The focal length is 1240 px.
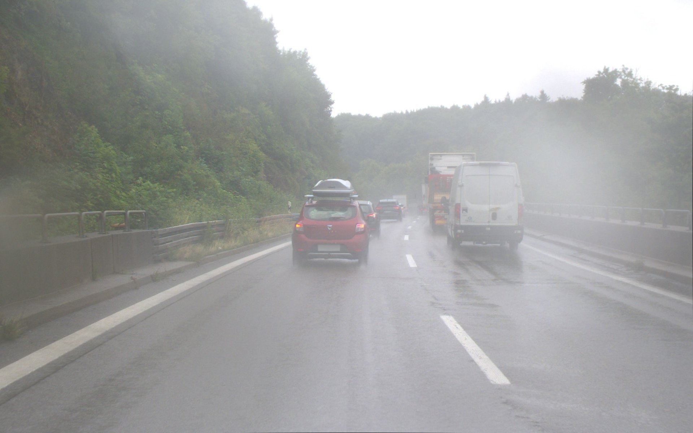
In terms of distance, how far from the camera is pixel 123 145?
139 feet

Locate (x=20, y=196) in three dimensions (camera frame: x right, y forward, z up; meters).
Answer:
(-8.45, 32.24, 0.41)

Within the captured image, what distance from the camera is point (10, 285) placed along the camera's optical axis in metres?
14.9

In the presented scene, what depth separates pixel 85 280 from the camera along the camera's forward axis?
1878 centimetres

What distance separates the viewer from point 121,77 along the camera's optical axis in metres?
50.3

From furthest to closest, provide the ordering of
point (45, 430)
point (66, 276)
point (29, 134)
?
point (29, 134), point (66, 276), point (45, 430)

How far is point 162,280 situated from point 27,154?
45.4ft

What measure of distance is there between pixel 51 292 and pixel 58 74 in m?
25.0

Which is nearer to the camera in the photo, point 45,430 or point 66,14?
point 45,430

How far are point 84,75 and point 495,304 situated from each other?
676 inches

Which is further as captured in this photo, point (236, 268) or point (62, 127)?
point (62, 127)

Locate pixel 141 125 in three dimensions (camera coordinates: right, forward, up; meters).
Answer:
(-7.11, 43.36, 3.01)

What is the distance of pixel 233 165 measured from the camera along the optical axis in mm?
60961

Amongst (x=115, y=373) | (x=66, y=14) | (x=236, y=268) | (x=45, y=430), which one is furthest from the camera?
(x=66, y=14)

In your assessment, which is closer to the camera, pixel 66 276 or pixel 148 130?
pixel 66 276

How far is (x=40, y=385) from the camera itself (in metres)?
10.0

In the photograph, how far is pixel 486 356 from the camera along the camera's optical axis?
11989 millimetres

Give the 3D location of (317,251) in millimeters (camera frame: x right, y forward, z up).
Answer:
(-572, 26657, -844)

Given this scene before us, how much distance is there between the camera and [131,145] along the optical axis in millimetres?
43452

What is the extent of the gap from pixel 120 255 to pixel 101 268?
152cm

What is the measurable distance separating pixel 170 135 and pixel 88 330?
41003mm

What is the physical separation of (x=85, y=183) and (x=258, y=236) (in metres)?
6.28

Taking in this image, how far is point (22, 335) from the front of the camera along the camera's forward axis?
1288 centimetres
